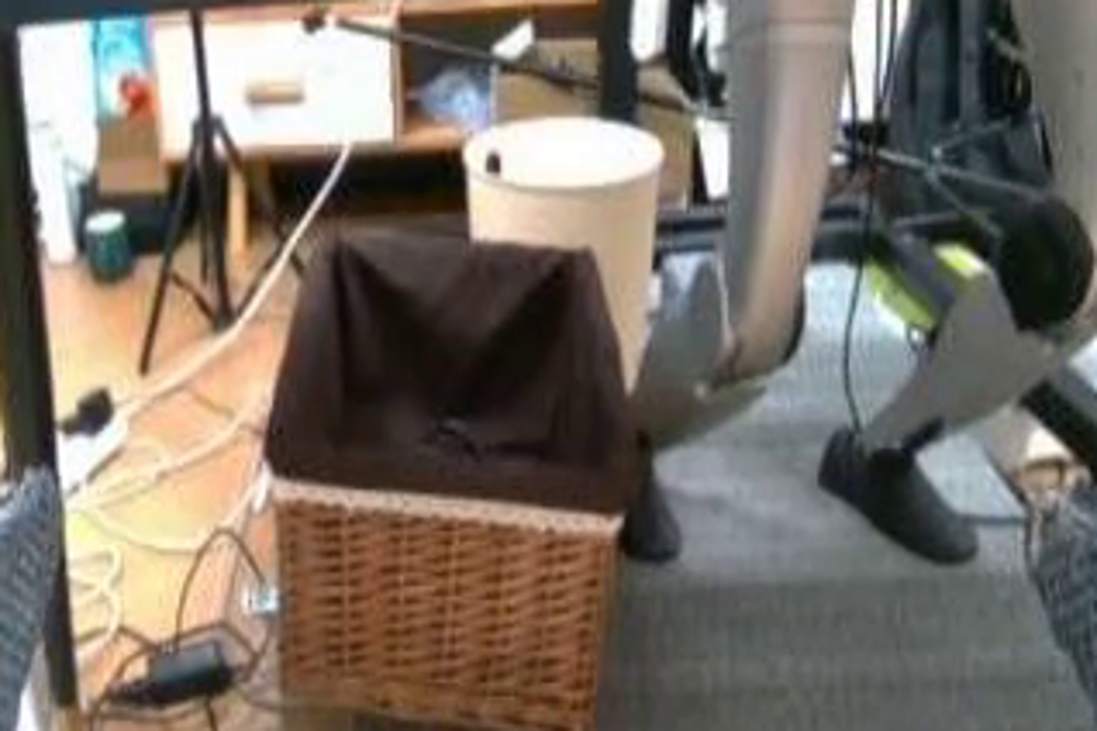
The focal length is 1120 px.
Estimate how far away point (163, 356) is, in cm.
204.6
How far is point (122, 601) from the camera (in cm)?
148.3
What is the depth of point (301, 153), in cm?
233.8
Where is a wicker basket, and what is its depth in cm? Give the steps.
Location: (426, 608)
Endpoints: (281, 591), (603, 630)
Apparent size = √((603 - 281)² + (630 - 591)²) = 324 px
True size ≈ 29.2 cm
Distance from the camera = focal length × true size / apparent size = 1120 × 29.2 / 324 = 100.9 cm
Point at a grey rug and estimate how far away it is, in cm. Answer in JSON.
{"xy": [839, 722], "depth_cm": 105.8}
